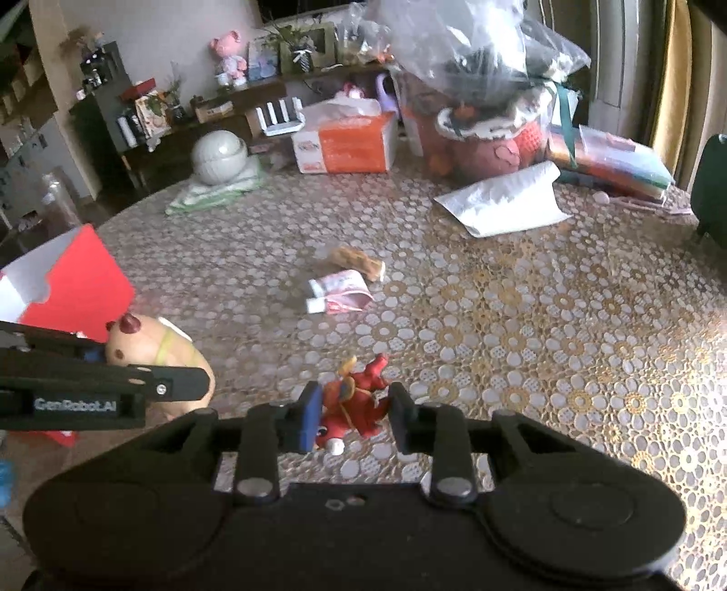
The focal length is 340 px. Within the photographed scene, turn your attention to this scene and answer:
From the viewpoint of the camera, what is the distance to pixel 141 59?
5.121 feet

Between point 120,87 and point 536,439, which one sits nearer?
point 536,439

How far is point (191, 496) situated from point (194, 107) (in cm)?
228.2

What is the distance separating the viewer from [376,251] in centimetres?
32.4

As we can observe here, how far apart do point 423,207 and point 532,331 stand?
195mm

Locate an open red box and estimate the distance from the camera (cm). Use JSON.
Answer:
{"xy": [77, 282], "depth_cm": 25.5}

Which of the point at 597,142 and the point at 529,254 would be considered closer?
the point at 529,254

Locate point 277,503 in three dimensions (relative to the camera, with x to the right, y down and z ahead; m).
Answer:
(-0.014, 0.034, 0.053)

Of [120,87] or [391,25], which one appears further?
[120,87]

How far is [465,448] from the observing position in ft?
0.229

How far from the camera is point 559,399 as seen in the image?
7.64 inches

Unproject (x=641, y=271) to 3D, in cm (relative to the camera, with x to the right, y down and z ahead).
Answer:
(29.0, -4.0, 25.2)

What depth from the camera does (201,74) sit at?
5.409 feet

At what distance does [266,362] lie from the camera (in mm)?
255

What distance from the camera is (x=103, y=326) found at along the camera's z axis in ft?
0.952

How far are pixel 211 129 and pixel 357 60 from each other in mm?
930

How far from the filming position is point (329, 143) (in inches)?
16.32

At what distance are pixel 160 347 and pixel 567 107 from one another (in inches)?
16.09

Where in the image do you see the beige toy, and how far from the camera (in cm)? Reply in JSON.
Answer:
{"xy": [150, 346], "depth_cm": 15.8}

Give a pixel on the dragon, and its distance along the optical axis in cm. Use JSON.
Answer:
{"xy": [350, 405], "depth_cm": 13.5}
